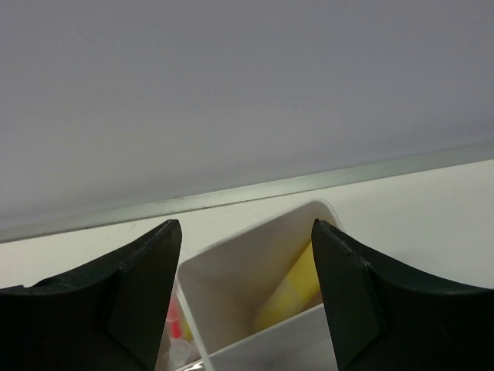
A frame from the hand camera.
The side offset from the fingertips to the metal strip works out to twenty-three centimetres to the right.
The side offset from the fingertips to the yellow highlighter at x=299, y=286 works out to four centimetres to the right.
The metal strip is at a depth of thirty centimetres.
